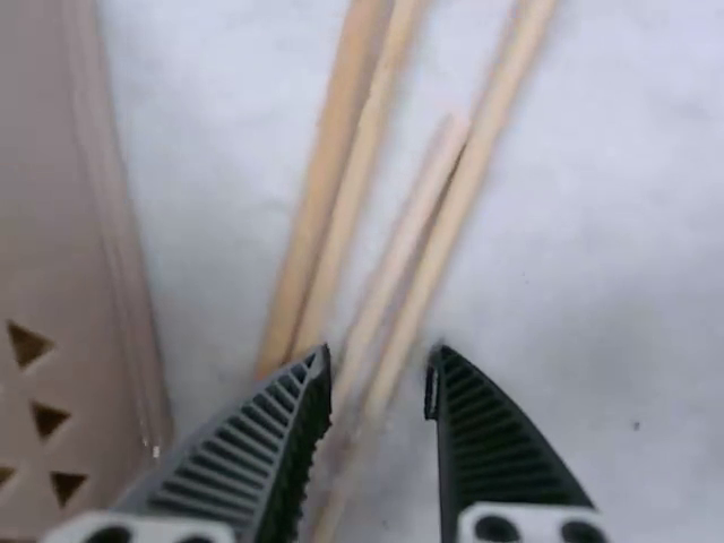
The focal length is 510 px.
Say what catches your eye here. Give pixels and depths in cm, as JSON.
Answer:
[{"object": "basket", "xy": [57, 226], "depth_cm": 10.3}, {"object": "wooden chopsticks", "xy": [406, 231], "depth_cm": 11.3}]

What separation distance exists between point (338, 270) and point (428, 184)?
0.028m

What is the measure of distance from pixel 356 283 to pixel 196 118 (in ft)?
0.166

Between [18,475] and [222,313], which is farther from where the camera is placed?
[222,313]

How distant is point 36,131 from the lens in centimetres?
9.8

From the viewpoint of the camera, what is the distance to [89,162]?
4.36 inches

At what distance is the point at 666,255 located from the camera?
0.363ft

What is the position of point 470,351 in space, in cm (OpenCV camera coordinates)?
(2.6, 1.9, 12.3)

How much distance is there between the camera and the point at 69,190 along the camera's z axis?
0.106 metres

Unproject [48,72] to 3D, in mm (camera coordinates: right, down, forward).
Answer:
(-61, -39, 100)

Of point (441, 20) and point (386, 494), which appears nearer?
point (441, 20)

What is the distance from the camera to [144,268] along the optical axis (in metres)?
0.122

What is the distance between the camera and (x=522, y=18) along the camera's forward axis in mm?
97

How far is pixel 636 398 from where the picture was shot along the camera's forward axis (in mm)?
123

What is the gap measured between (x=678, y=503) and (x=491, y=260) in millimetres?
84

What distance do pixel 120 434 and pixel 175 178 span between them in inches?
2.45

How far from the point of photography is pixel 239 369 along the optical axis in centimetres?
13.2
